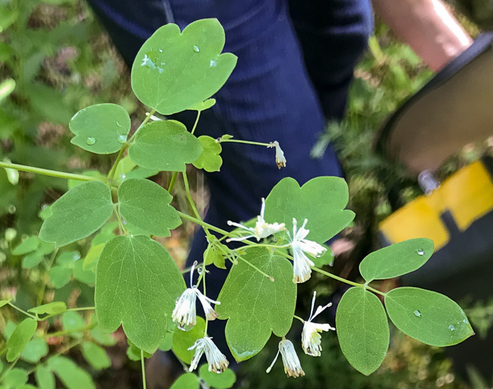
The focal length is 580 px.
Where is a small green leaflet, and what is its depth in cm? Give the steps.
Position in the image: (136, 289)
Edge pixels: (132, 237), (143, 350)
Span in the image = sqrt((143 - 132)**2 + (350 - 237)**2) = 114 px
Physical span ~ 3.1 cm
Distance from the camera = focal length * physical span / span in the image = 580 * 3.1 / 114 = 15.8 cm
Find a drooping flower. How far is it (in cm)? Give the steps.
Position in the image: (189, 307)
Edge pixels: (183, 330), (195, 262)
Span in the image = sqrt((195 - 183)**2 + (330 - 262)**2) = 69 px
Physical span ~ 1.9 cm
Distance from the camera = focal length * physical span / span in the image = 580 * 1.9 / 69 = 16.0 cm
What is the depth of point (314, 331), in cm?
16.9
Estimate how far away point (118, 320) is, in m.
0.159
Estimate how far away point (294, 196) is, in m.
0.181
